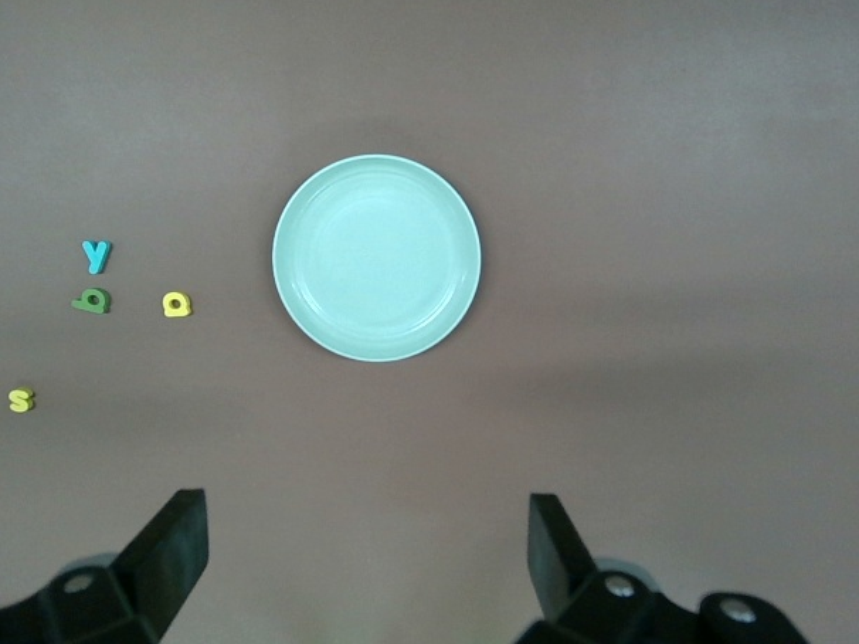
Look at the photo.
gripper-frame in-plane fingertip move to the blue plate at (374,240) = left: 1.9cm, up: 8.0cm
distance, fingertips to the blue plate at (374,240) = 39.6cm
